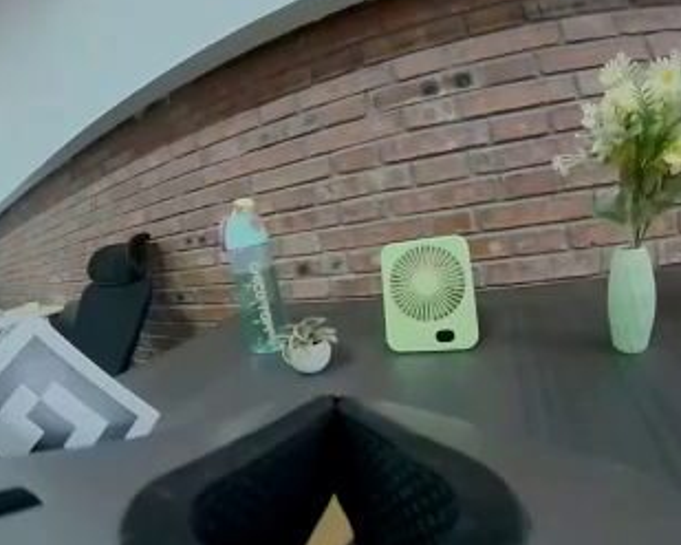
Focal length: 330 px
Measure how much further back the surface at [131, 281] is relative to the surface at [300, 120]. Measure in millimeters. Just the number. 180
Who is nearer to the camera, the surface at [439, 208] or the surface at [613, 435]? surface at [613, 435]
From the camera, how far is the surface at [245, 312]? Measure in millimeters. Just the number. 579
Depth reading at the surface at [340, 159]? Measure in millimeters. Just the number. 741
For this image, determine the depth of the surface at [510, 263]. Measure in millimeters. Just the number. 652
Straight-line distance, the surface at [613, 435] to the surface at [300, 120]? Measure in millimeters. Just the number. 808
